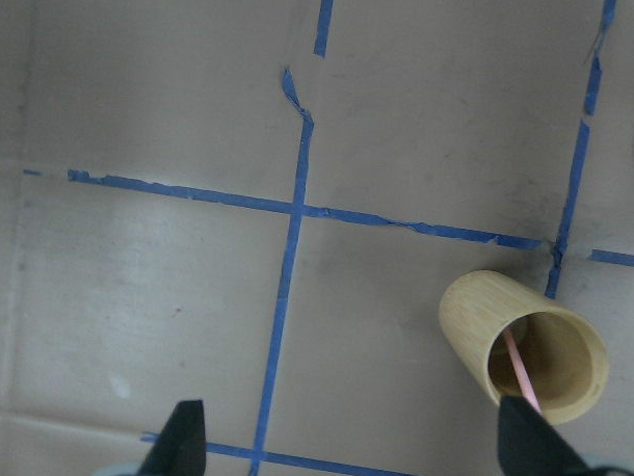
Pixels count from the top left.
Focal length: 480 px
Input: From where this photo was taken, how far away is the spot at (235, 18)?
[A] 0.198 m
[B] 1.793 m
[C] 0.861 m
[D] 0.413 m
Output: D
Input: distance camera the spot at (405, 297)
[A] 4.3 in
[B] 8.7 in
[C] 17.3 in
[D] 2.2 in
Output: C
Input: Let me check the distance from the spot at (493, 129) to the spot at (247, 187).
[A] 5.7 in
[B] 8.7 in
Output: B
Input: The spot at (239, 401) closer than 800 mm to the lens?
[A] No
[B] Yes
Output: B
